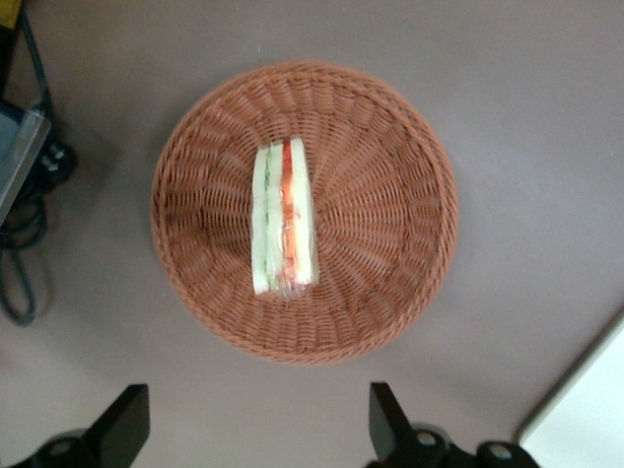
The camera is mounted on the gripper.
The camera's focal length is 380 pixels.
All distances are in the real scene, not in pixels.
point 302,95 → point 463,418 length	42.1 centimetres
Euclidean distance point 372,79 to point 460,218	17.7 centimetres
sandwich visible	Yes
the basket near 389,254 observed depth	40.8 centimetres
